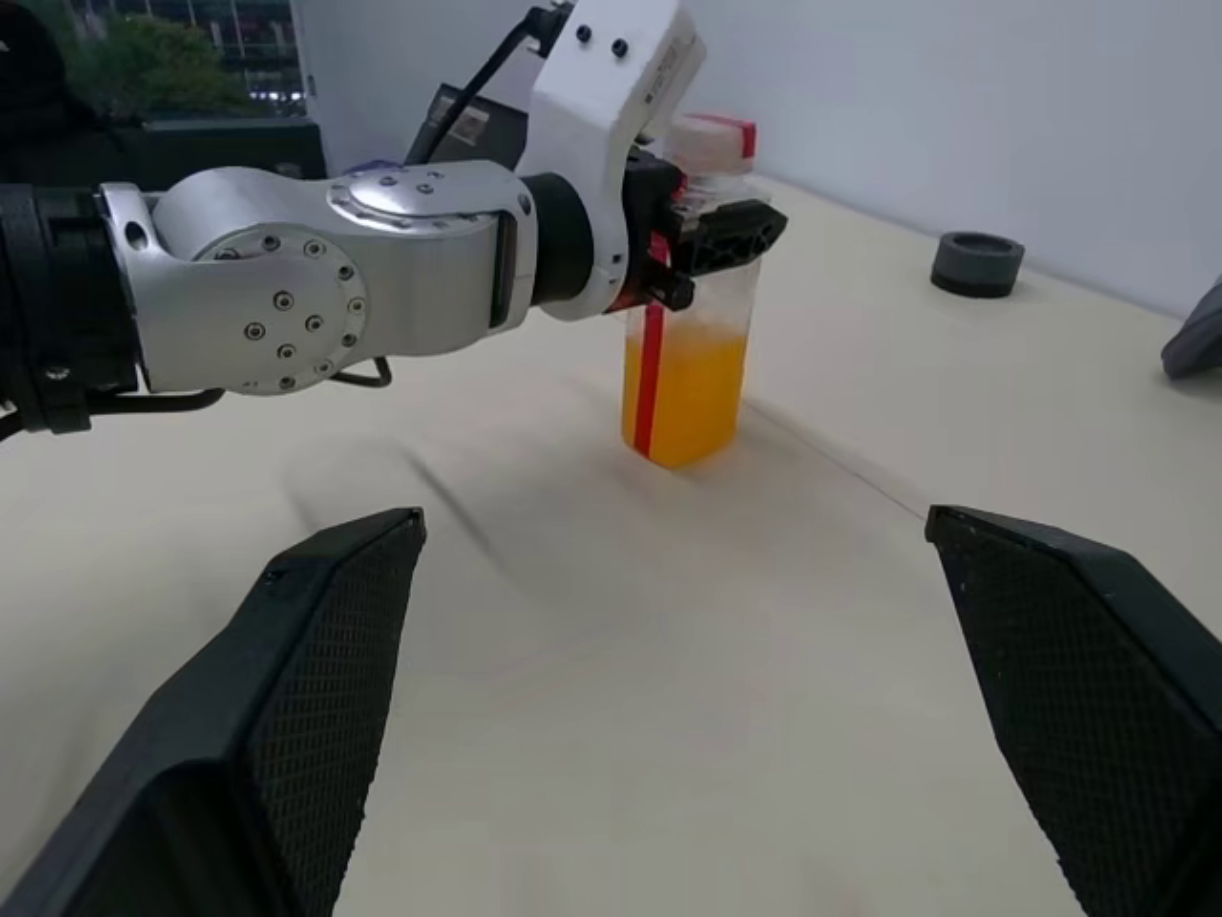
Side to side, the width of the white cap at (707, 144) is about 23 mm.
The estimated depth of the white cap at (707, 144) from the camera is 312 mm.
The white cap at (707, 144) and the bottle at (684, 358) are 101 mm apart.
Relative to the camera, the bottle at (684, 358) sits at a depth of 372 mm.
